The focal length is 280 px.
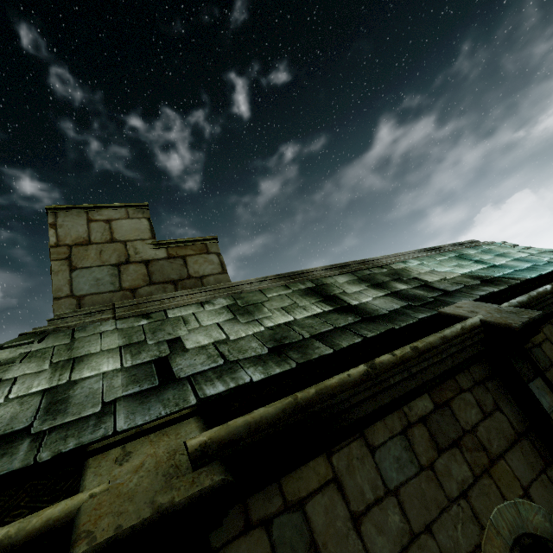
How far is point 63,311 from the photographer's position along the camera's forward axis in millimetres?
3316

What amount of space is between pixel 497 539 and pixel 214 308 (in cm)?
325

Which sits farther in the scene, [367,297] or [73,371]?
[367,297]

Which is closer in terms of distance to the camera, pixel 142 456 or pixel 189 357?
pixel 142 456

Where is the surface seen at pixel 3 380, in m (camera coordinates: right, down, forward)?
(-2.24, 0.85, 2.27)

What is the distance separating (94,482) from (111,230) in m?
3.47

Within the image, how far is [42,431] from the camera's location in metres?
1.81

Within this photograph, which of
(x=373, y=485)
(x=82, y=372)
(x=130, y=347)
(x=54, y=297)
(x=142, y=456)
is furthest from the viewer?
(x=54, y=297)

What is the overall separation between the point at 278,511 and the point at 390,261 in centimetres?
462

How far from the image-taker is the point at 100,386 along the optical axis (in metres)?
2.22

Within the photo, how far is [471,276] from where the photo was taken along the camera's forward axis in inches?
191

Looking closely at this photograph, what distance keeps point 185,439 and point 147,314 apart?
186 cm

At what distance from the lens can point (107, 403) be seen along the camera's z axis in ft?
6.75

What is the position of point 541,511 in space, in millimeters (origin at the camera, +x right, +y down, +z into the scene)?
(2273, 2021, 2373)

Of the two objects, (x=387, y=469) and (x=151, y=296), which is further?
(x=151, y=296)

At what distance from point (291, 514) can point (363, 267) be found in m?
3.97

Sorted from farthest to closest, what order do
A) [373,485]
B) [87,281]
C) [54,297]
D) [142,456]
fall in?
[87,281] > [54,297] > [373,485] > [142,456]

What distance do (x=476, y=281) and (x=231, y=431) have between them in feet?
15.5

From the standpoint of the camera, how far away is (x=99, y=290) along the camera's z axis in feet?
11.8

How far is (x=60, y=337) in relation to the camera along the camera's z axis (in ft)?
9.15

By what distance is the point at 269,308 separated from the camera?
356 cm

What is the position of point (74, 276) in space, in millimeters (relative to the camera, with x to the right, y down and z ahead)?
(-2604, 6, 3568)

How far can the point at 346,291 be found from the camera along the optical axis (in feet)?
13.6
